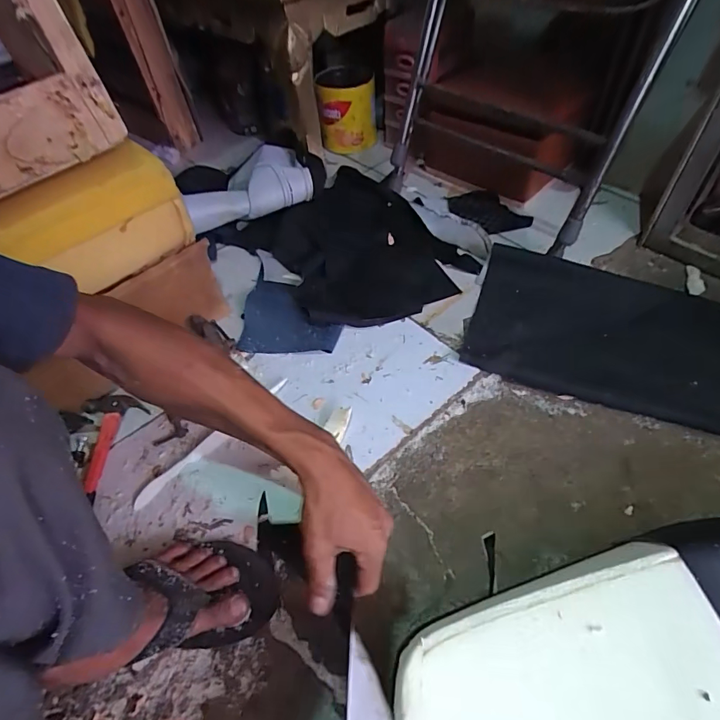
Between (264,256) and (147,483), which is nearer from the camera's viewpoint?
(147,483)

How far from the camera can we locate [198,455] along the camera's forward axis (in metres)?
0.62

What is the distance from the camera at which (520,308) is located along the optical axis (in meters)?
0.75

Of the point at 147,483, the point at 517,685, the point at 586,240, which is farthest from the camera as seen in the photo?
the point at 586,240

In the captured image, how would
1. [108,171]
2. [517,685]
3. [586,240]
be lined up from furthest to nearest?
[586,240] → [108,171] → [517,685]

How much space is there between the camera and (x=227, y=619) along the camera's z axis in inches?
18.93

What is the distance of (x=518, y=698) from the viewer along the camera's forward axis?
37.7cm

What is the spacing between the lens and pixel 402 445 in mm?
633

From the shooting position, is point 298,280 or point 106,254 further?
point 298,280

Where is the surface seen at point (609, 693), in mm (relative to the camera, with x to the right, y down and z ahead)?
(212, 284, 369)

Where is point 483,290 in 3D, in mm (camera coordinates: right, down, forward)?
(229, -129, 802)

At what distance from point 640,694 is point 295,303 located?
0.66m

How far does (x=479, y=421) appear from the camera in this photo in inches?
25.82

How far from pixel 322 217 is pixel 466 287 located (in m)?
0.33

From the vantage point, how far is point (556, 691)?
37.6 centimetres

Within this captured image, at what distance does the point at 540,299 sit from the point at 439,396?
0.26 meters

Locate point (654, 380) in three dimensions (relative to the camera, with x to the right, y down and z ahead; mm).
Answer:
(447, 31, 657)

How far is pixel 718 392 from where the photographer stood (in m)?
0.65

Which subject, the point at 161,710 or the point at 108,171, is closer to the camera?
the point at 161,710

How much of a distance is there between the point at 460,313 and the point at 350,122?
0.60 metres

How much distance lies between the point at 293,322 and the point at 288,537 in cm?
35.1

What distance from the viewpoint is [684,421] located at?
62.5cm

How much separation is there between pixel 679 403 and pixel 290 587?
1.981 feet
